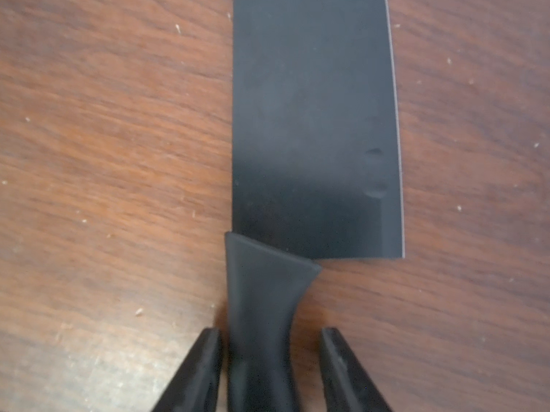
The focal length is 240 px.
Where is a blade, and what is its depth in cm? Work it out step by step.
Position in the image: (318, 175)
Endpoints: (233, 117), (396, 117)
Size in the image = 396 − 233 = 163 px
True size ≈ 6.7 cm
Depth = focal length × true size ÷ size in the image = 240 × 6.7 ÷ 163 = 9.9 cm
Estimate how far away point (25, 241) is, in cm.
9.6
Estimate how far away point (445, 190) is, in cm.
10.3
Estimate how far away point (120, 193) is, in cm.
9.9
